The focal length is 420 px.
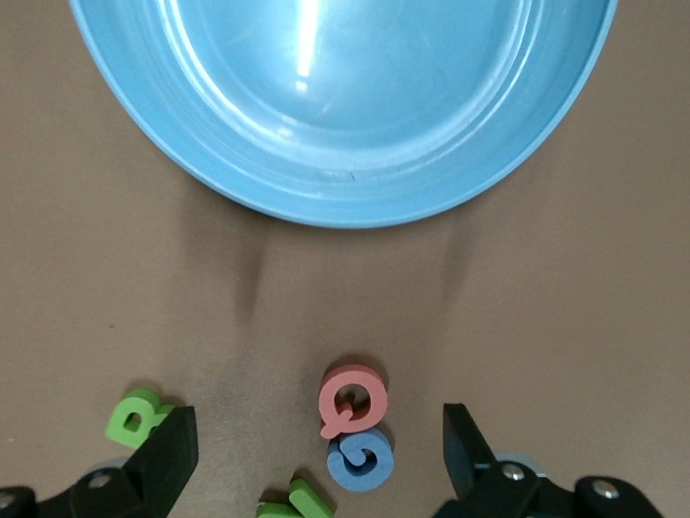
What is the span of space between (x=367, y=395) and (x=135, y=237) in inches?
5.09

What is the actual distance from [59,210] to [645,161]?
10.35 inches

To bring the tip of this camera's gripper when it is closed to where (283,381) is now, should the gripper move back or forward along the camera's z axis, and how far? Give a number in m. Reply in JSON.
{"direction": "forward", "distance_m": 0.035}

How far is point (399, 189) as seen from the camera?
17.2 centimetres

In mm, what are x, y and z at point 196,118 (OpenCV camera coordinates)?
(-59, -56, 164)

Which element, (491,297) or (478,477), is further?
(491,297)

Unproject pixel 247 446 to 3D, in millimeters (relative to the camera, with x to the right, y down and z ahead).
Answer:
(-49, 91, 204)

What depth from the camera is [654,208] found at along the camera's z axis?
0.196 meters

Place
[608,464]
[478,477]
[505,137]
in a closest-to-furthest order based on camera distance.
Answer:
[478,477] → [505,137] → [608,464]

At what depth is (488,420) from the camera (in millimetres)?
211

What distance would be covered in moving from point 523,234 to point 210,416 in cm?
17.2

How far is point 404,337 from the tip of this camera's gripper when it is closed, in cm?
5.7

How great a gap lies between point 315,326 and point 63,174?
127 mm

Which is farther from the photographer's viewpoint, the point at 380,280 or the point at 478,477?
the point at 380,280

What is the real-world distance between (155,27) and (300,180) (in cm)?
8.1

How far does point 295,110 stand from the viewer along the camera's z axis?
17.4 centimetres

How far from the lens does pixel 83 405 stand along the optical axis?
0.637ft

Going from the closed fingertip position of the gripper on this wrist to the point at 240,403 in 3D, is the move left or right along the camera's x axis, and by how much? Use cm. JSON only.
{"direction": "left", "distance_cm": 4.0}

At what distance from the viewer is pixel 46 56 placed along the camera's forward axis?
0.167 meters

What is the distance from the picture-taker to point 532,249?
19.6 centimetres

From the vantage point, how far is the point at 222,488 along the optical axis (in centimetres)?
20.7

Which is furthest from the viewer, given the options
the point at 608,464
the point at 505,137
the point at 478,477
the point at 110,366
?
the point at 608,464

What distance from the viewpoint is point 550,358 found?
8.14 inches

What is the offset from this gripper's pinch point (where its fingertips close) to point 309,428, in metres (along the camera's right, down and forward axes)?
(-0.008, 0.023, 0.041)

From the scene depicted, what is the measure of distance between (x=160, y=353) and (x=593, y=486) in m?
0.173

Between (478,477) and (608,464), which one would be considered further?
(608,464)

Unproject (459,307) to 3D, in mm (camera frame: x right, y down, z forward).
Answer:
(53, 22, 198)
